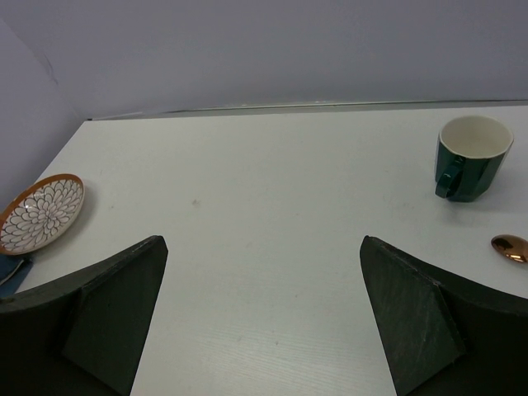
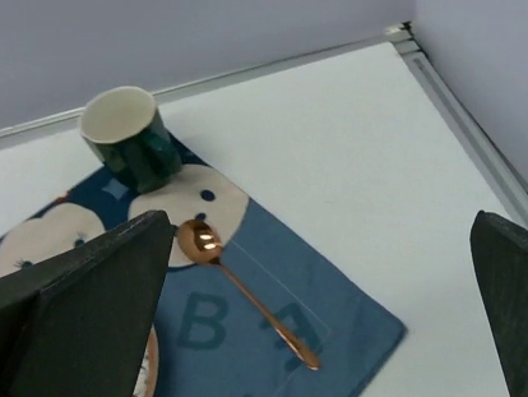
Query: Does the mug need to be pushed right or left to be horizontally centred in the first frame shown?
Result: left
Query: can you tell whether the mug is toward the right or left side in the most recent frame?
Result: left
